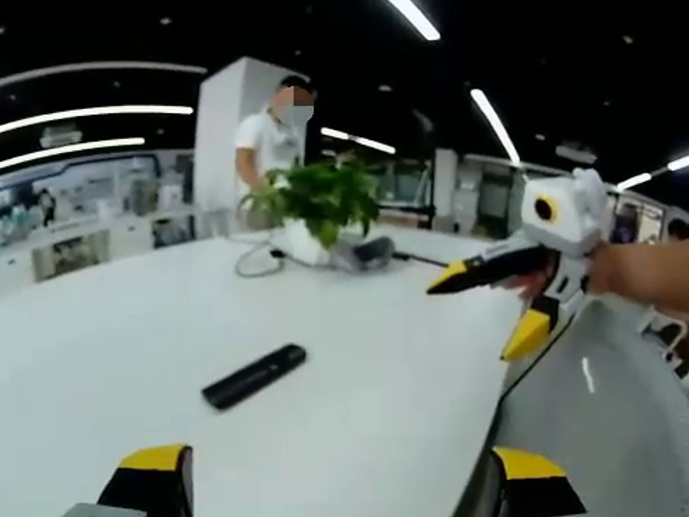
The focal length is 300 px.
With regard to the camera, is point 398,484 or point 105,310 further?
point 105,310

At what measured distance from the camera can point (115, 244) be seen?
219.9 centimetres

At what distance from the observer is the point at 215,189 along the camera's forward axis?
8.480 ft

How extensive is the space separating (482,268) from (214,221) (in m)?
2.443

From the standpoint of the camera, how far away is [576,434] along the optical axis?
0.220m

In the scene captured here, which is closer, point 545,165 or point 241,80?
point 241,80

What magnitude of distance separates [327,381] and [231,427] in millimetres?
130

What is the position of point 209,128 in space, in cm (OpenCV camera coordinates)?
(-129.5, -131.1, 257.7)

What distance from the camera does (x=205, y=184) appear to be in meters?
2.675

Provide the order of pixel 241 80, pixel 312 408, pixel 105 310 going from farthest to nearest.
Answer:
pixel 241 80 → pixel 105 310 → pixel 312 408

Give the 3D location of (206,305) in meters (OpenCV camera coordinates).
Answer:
(-0.264, 0.085, 0.536)

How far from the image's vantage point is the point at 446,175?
4085 millimetres

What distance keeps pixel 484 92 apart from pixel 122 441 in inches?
169.15

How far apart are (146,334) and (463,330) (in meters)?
0.536

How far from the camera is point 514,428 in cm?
25.1

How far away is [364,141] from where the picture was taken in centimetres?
396.4

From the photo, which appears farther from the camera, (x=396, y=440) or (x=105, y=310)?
(x=105, y=310)

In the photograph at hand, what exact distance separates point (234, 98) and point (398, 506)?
9.598 feet

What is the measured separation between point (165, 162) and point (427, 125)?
319.8cm

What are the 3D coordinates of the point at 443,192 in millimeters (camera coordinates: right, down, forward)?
(1409, -972, 4154)

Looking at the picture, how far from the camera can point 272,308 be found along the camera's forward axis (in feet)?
1.778

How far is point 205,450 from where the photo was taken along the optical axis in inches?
8.62

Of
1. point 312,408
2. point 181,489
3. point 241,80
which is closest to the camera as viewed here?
point 181,489
